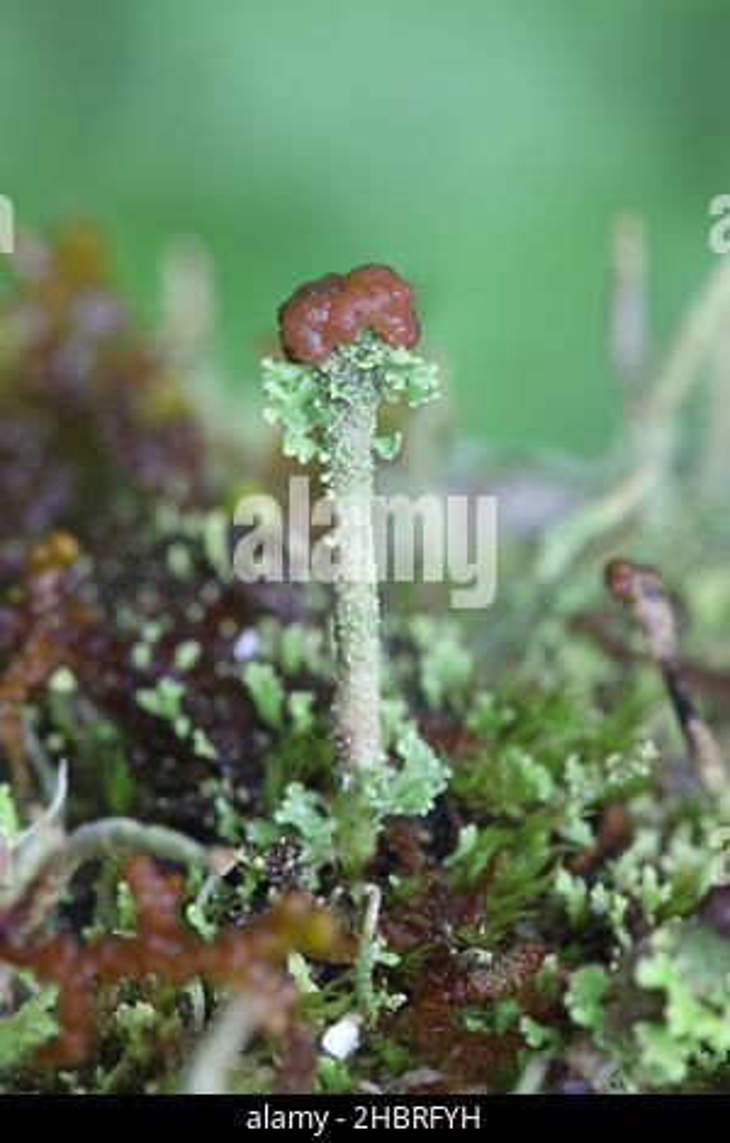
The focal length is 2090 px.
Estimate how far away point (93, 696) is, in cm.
9.6
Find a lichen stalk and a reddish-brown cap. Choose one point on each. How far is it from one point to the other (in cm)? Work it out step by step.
Lichen stalk: at (356, 567), depth ≈ 8.2 cm
Reddish-brown cap: at (349, 312), depth ≈ 7.8 cm
Gap across the image ≈ 0.9 cm
Depth gap = 8.2 - 7.8 = 0.4 cm
Distance = sqrt(gap across the image^2 + depth gap^2) = sqrt(0.9^2 + 0.4^2) = 1.0 cm
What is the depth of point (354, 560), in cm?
8.1
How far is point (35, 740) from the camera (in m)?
0.096
